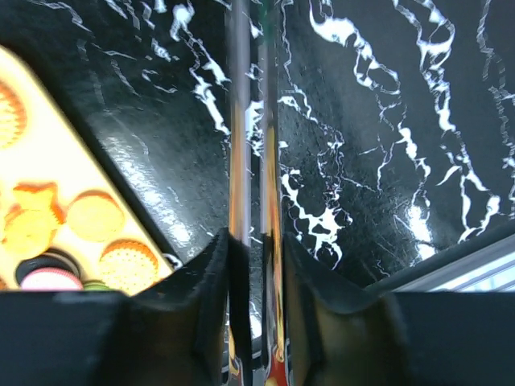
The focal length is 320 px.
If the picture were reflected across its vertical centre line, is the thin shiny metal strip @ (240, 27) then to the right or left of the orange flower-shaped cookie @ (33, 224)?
Left
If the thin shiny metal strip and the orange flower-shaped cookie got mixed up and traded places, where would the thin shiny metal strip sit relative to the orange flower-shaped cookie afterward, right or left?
Left
